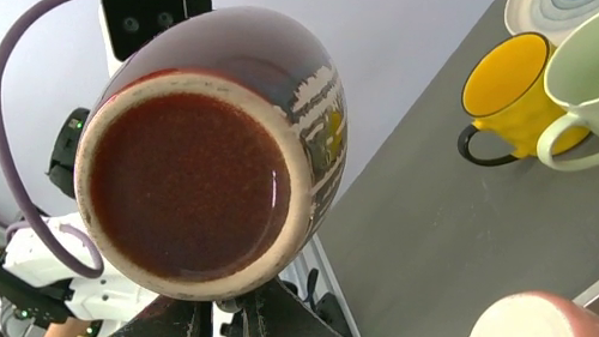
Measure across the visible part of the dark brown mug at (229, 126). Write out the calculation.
Actual span ≈ 6.6 cm
Edges: (140, 283), (290, 19)
Span in pixels = √((290 - 140)² + (283 - 19)²) = 304 px
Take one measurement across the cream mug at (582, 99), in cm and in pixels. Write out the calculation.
Actual span ≈ 11.3 cm
Edges: (582, 24), (582, 168)
Span in pixels = 168 - 24 = 144 px
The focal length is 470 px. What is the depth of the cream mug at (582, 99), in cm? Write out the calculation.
Depth = focal length · actual span / span in pixels = 470 · 11.3 / 144 = 36.9 cm
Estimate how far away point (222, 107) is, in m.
0.080
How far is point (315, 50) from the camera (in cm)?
10.4
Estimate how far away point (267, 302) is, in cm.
9.4
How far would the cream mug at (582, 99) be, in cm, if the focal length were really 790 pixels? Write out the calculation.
Depth = focal length · actual span / span in pixels = 790 · 11.3 / 144 = 62.0 cm
